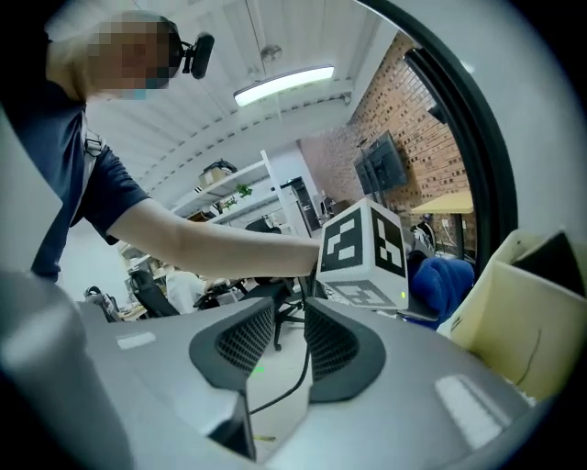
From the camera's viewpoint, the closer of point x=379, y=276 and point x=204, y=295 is point x=379, y=276.
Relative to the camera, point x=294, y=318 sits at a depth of 1.20 metres.
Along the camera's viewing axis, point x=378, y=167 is 1.62 metres out.
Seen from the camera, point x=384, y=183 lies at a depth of 1.63 metres.
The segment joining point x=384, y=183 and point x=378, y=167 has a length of 0.23 metres.
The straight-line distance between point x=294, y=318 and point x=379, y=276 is 1.38 metres.
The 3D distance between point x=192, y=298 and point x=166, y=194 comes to 2.38 metres.
